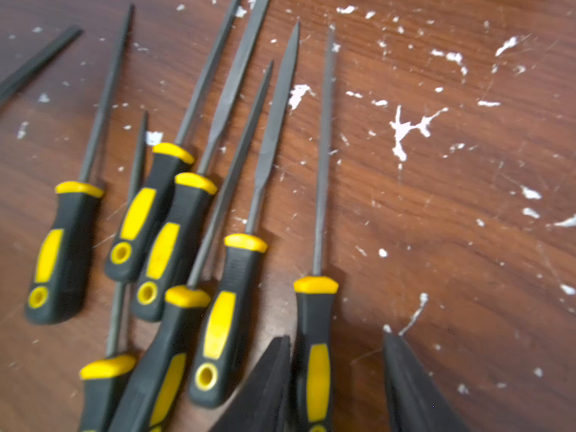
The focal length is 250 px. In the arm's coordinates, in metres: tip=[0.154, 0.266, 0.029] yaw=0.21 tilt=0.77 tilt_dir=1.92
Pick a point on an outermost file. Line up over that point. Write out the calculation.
Outermost file: pixel (314, 332)
Where the gripper would land: (321, 350)
Gap right in the image ≈ -0.003 m
Gap up in the image ≈ 0.006 m
Image right, in the arm's axes = (cos(yaw), sin(yaw)) = (cos(0.21), sin(0.21)) = (0.978, 0.208)
Image up, in the arm's axes = (-sin(yaw), cos(yaw)) = (-0.208, 0.978)
Move = gap right · image right + gap up · image up = -0.003 · (0.978, 0.208) + 0.006 · (-0.208, 0.978) = (-0.004, 0.005) m
New position = tip + move = (0.154, 0.266) + (-0.004, 0.005) = (0.150, 0.271) m
Distance to move = √((-0.004)² + 0.005²) = 0.006 m
Lined up before moving (within 0.02 m)? 0.006 < 0.02, so yes
